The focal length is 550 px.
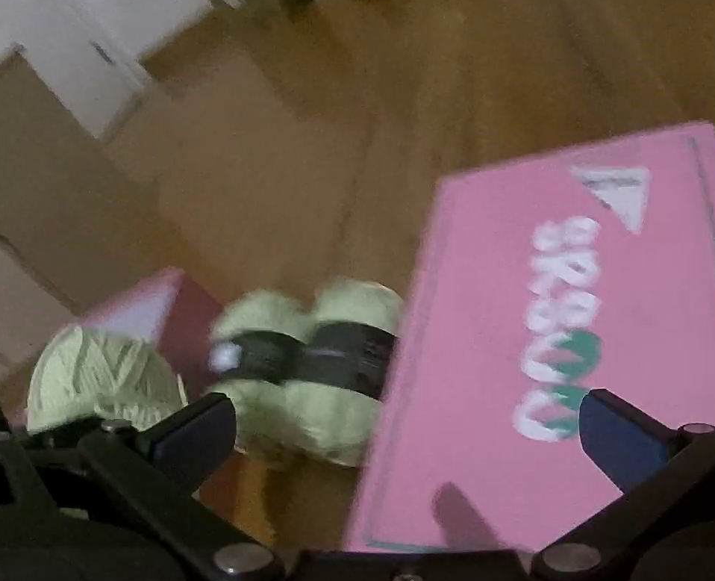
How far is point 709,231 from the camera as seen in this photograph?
0.782ft

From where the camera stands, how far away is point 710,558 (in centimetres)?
5.0

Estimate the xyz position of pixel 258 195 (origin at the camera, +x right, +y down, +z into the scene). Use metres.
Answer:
(-0.124, -0.117, 0.675)

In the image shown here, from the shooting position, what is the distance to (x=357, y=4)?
107.3cm

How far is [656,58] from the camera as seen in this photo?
1.428 feet

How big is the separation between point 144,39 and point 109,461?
2.025 metres

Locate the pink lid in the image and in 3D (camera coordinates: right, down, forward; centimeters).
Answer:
[572, 336], at (10.2, 2.3, 24.9)

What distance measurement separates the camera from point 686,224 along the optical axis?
0.819 feet

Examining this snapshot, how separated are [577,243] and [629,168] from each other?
0.213 feet

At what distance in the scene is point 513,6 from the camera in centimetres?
66.8

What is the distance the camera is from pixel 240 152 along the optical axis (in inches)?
31.83

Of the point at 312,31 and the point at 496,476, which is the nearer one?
the point at 496,476

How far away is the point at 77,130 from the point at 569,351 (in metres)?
0.768

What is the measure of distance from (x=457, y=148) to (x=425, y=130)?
0.222 feet

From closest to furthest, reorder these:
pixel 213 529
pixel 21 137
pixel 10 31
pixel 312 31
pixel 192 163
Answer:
pixel 213 529 < pixel 21 137 < pixel 192 163 < pixel 312 31 < pixel 10 31

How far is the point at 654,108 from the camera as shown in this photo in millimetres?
396

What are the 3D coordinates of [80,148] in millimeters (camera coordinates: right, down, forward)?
(-414, -203, 728)

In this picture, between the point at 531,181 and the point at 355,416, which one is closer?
the point at 355,416
